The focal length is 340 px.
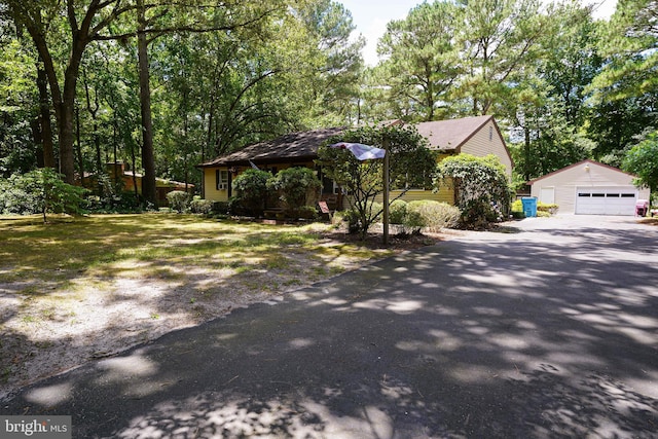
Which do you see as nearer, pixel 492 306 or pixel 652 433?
pixel 652 433

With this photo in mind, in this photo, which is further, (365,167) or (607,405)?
(365,167)

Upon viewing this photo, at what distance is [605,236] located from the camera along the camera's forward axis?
32.1ft

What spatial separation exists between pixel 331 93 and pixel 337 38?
191 inches

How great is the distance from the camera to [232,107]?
23406mm

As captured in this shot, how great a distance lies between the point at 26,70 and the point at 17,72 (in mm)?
557

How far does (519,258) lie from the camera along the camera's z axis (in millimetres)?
6602

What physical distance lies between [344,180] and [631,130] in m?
32.8

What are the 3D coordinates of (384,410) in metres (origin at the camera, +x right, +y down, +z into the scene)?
(0.33, 1.14, 2.03)

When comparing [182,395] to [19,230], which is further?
[19,230]

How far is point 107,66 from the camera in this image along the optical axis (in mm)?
20578

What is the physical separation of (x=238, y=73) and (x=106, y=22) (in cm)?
1189

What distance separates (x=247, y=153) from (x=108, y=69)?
9943mm

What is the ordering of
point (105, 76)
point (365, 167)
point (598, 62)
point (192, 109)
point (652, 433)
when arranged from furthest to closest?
point (598, 62) → point (192, 109) → point (105, 76) → point (365, 167) → point (652, 433)

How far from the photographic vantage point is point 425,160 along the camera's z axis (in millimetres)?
8250

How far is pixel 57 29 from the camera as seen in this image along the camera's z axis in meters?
14.4

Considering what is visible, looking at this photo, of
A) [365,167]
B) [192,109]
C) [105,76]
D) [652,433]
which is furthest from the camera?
[192,109]

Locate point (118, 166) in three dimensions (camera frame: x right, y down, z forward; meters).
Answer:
(-15.96, -4.06, 25.80)

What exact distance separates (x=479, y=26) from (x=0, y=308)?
2862 centimetres

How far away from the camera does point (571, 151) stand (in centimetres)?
3009

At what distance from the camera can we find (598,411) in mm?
2014

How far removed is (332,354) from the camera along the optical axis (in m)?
2.74

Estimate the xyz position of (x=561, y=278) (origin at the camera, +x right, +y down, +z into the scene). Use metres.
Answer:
(3.51, 0.88, 5.12)
